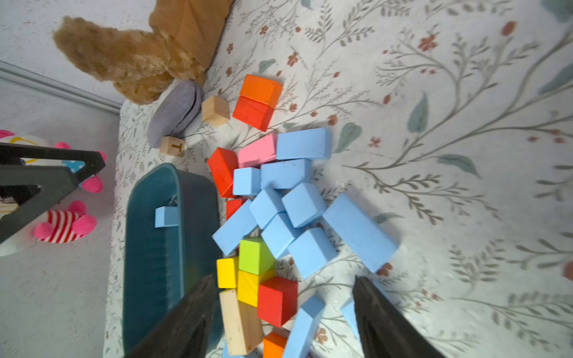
Query: Is the slim blue bar at x=305, y=322 positioned to the left or right of the gripper in this frame?
Result: right
Query: Along the viewing direction, how far away is the red cube at x=275, y=300?
Result: ~8 inches
Query: Are the gripper fingertips closer than 20 inches to the tan cube at x=172, y=146? Write 1 for yes and 0 for no.
Result: 1
Query: What vertical offset, in the gripper frame, lies between the slim blue bar at x=305, y=322 and the gripper's approach axis?
Result: 4 inches down
